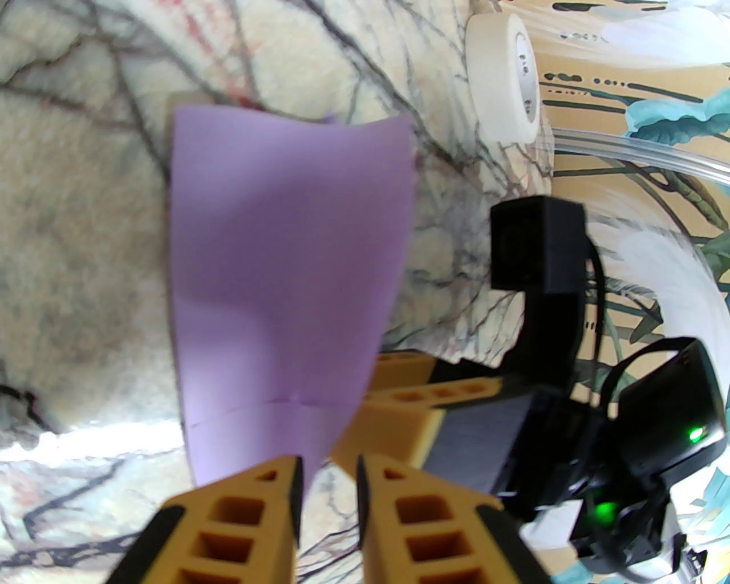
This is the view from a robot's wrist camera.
Q1. Tell me: which way should the gripper move sideways to line up with the tape roll @ (505, 76), left or right?
A1. right

Q2. To get to the paper plane @ (284, 257) in this view, which way must the tape roll @ (505, 76) slide, left or right?
A2. left

Q3. Which vertical direction, in this photo, should the gripper move to close the distance between itself and the paper plane @ (284, 257)?
A3. up

Q4. Gripper should avoid the tape roll @ (505, 76). Up or down in the image?
A4. down

Q5. Judging by depth from the camera, is the paper plane @ (284, 257) farther or closer than the tape roll @ (505, 76)?
A5. closer

